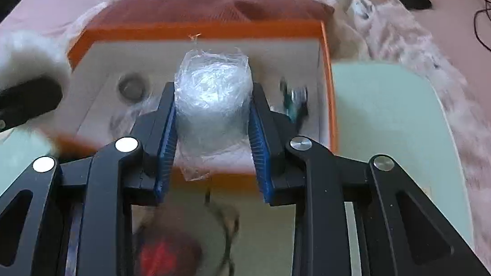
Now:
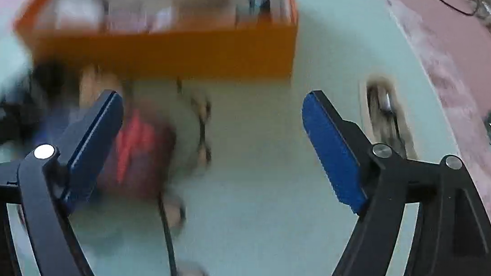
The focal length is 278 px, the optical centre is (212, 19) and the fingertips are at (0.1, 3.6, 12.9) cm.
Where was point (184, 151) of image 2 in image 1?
[208, 264]
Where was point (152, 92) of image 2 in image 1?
[180, 197]
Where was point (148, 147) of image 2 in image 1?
[172, 270]
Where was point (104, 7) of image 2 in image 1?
[130, 91]
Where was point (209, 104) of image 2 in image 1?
[238, 219]
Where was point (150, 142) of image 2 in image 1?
[173, 266]
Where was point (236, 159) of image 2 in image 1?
out of view
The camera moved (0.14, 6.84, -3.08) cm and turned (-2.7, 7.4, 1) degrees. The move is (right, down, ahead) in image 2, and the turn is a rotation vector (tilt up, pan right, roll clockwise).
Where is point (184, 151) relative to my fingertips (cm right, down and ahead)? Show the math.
In image 1: (208, 264)
Lens distortion: too large to triangulate
Estimated depth: about 16.6 cm
Right of the camera: about -1.8 cm
Down from the camera: about 8.6 cm
Offset = (right, down, depth) - fingertips = (-1.8, 8.6, 16.6) - (0.1, 3.6, 12.9) = (-1.9, 5.0, 3.7) cm
Between the fingers? no
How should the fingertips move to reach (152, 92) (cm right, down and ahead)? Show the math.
In image 1: (180, 197)
Lens distortion: too large to triangulate
Estimated depth: about 20.9 cm
Right of the camera: about -4.6 cm
Down from the camera: about 5.7 cm
Offset = (right, down, depth) - fingertips = (-4.6, 5.7, 20.9) - (0.1, 3.6, 12.9) = (-4.7, 2.1, 8.0) cm
Between the fingers? no
